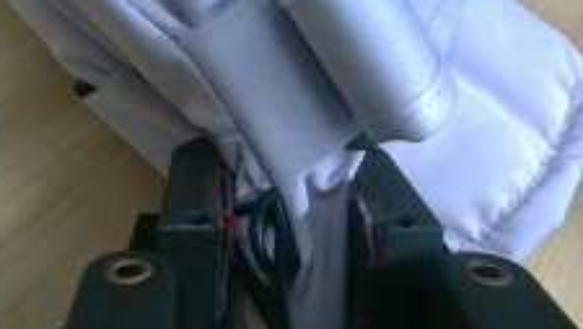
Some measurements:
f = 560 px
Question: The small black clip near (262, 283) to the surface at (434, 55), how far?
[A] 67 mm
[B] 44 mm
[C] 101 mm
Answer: B

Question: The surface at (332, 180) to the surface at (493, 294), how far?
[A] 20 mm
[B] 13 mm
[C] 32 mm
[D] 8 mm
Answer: C

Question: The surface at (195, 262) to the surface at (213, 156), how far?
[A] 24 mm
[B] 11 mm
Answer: A

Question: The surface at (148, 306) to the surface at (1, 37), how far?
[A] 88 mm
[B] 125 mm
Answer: B

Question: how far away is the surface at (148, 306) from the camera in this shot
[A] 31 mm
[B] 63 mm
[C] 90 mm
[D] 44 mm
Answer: B

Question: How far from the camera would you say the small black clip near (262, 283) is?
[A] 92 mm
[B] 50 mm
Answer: A

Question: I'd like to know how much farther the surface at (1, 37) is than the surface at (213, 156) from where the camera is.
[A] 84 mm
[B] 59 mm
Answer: B

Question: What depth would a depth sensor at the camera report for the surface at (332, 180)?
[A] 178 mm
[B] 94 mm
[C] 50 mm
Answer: B

